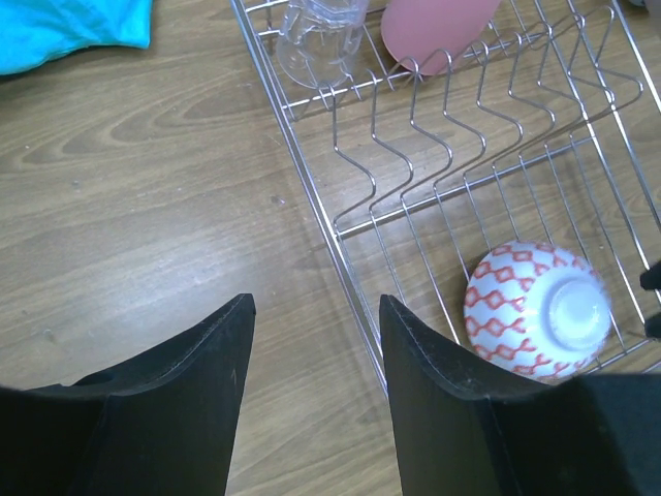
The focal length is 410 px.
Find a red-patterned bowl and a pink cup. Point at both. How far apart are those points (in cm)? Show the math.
Red-patterned bowl: pixel (535, 302), depth ~ 28.0 cm
Pink cup: pixel (416, 26), depth ~ 29.8 cm
Offset across the image ~ 21.8 cm
Depth offset = 29.8 - 28.0 = 1.8 cm
Total distance = sqrt(offset across the image**2 + depth offset**2) = sqrt(21.8**2 + 1.8**2) = 21.9 cm
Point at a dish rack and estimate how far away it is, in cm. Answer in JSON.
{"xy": [524, 144], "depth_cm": 39.0}
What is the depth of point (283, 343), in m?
0.323
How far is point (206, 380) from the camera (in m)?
0.094
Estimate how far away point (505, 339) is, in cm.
28.4
